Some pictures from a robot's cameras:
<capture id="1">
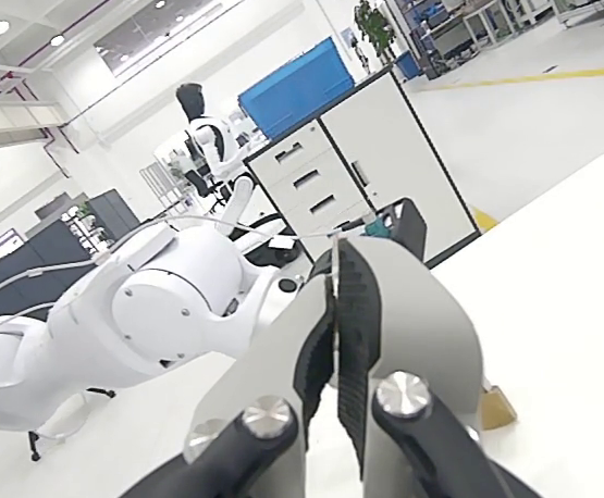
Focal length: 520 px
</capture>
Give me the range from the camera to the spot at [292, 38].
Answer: About 6.49 m
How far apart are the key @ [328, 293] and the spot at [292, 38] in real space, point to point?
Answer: About 6.87 m
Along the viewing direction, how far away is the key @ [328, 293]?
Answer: About 0.12 m
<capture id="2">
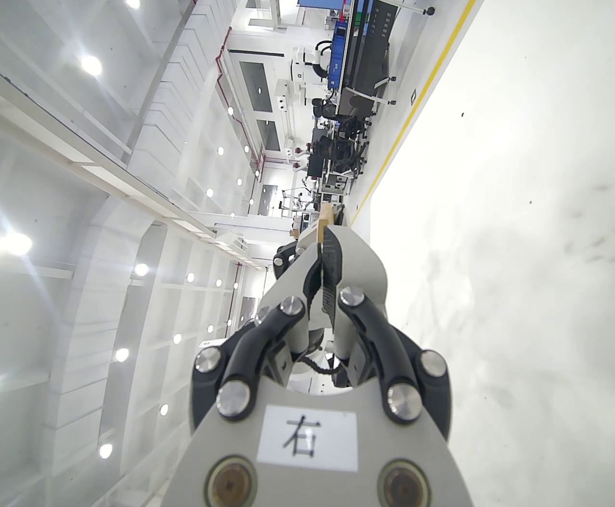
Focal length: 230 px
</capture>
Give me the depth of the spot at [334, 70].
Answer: About 2.58 m
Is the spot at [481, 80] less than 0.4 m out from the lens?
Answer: Yep
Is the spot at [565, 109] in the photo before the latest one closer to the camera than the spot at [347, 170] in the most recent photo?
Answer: Yep
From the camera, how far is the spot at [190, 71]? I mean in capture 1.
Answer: About 6.43 m
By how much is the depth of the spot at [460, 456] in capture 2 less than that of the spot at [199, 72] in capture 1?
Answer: 6.22 m
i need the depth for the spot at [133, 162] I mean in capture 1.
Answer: About 6.45 m
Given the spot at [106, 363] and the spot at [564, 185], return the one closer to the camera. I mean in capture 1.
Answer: The spot at [106, 363]
